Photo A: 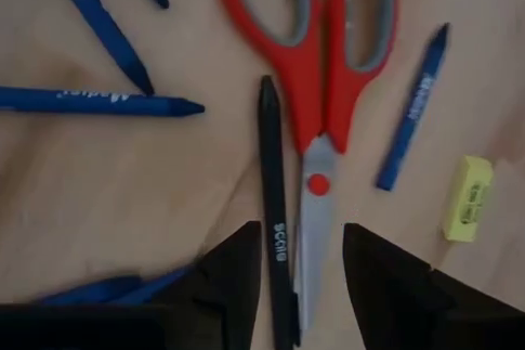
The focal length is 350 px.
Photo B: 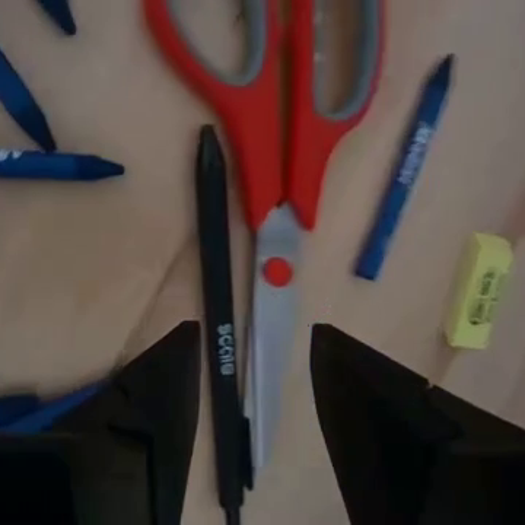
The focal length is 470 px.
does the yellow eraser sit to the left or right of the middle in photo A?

right

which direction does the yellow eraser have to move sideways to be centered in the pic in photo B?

left

